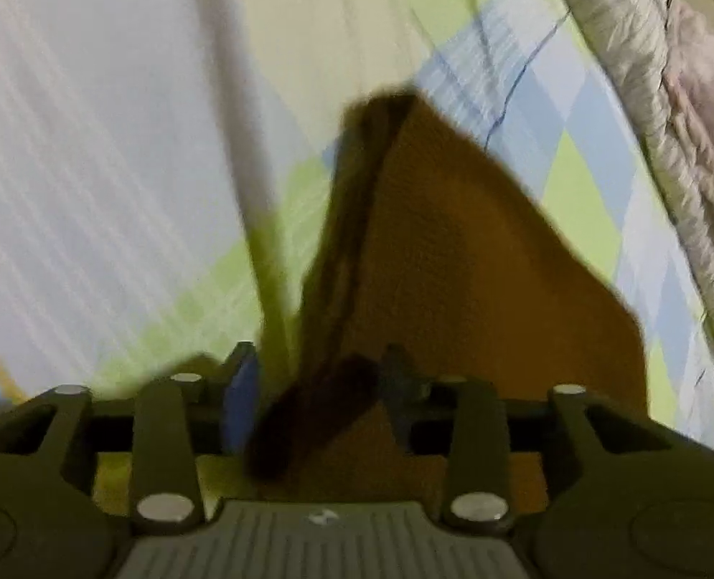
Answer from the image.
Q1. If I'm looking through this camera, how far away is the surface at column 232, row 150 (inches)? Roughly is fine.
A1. around 8 inches

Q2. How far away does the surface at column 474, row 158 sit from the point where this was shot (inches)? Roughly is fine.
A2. around 10 inches

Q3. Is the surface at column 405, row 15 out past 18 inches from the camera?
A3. no

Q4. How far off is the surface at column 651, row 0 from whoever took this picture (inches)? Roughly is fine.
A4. around 30 inches

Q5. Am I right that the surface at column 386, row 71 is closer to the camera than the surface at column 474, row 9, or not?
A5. yes

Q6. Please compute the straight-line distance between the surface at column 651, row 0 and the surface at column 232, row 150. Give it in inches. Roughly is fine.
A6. around 36 inches

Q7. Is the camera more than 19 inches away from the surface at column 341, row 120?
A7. no

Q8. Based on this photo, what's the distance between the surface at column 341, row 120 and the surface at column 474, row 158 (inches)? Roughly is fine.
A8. around 3 inches

